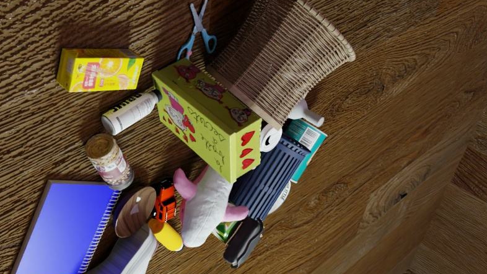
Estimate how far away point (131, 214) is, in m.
1.131
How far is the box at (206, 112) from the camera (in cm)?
100.5
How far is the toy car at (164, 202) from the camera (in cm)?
121.2
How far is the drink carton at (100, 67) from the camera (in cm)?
89.4
